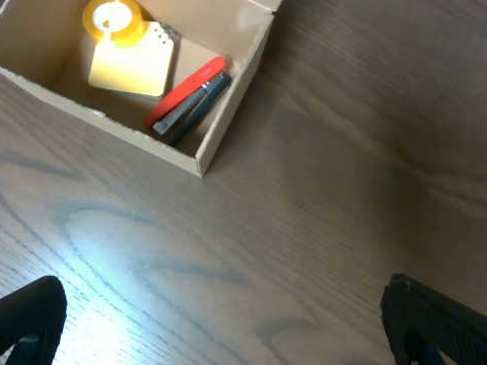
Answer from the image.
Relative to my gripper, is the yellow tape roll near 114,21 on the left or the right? Left, as far as I can tell.
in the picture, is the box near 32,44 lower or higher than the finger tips The box near 32,44 is higher in the picture.
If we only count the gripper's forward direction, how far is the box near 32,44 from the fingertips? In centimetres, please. It's 24.3 centimetres.
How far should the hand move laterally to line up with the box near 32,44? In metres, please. Should be 0.169 metres left.
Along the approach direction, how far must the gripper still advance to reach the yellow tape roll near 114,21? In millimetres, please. Around 296 millimetres to go.
